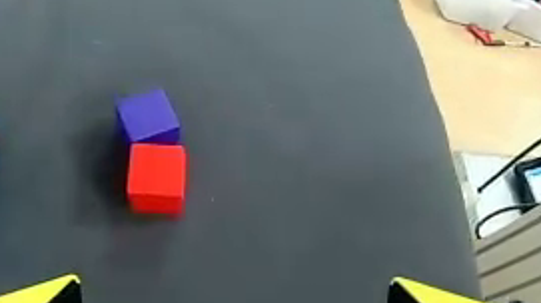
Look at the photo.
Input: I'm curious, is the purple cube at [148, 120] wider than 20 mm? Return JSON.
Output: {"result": true}
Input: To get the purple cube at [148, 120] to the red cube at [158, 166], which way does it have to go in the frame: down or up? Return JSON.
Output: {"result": "down"}
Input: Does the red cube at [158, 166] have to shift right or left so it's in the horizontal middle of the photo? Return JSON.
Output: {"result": "right"}
